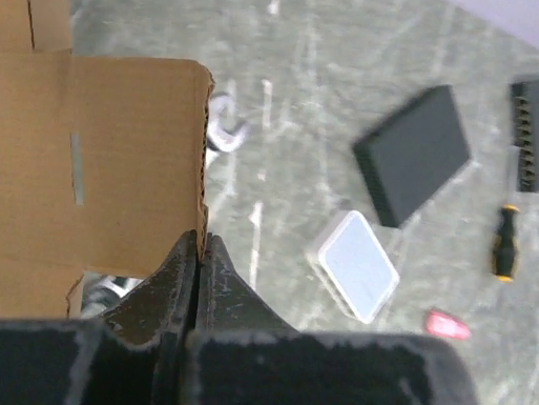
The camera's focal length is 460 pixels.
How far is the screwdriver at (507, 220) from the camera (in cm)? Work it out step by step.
Physical span ≈ 19.5 cm
Edges: (503, 281), (513, 147)
Apparent span = √((513 − 503)² + (281 − 147)²) = 134 px
Depth = focal length × physical span ÷ apparent span = 460 × 19.5 ÷ 134 = 66.9 cm
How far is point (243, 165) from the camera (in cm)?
40.8
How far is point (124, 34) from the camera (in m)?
0.349
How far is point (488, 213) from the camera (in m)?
0.618
